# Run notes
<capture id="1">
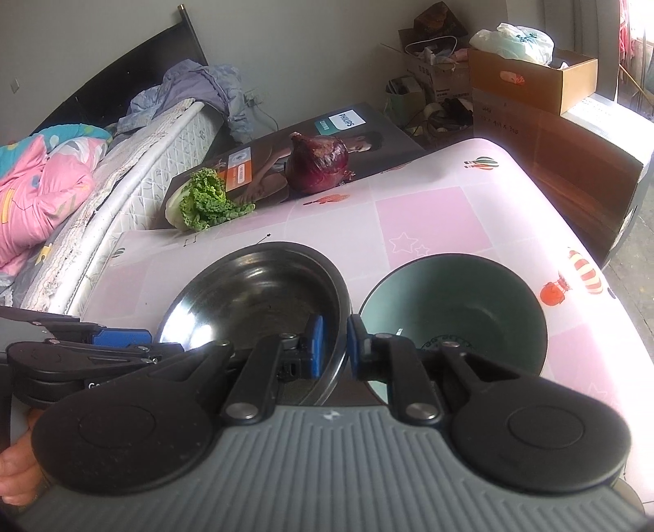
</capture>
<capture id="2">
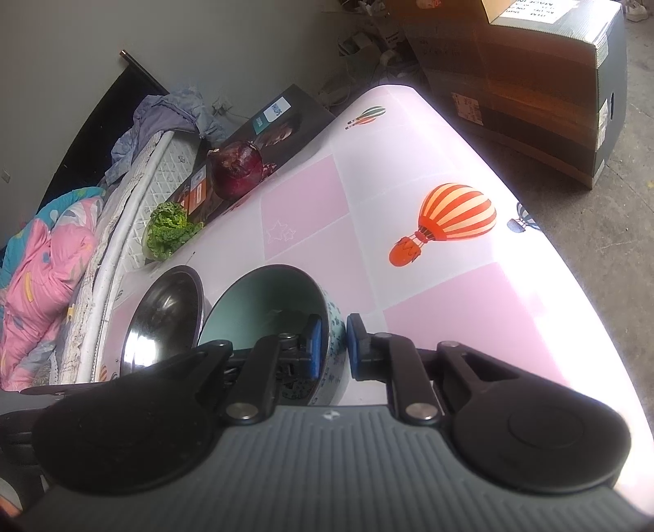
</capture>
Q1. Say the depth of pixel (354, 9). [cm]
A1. 110.5 cm from the camera.

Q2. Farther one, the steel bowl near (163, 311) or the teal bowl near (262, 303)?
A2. The more distant is the steel bowl.

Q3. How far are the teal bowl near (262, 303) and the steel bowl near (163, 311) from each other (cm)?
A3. Just about 19.5 cm.

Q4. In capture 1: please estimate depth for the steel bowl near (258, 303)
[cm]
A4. The depth is 25.5 cm.

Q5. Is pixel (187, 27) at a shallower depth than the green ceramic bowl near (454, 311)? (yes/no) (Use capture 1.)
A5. no

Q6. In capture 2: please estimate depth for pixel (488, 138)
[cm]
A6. Approximately 81.0 cm.

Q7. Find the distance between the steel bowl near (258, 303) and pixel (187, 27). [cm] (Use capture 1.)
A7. About 164.3 cm apart.

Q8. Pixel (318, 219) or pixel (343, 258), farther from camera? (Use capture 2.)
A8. That would be pixel (318, 219).

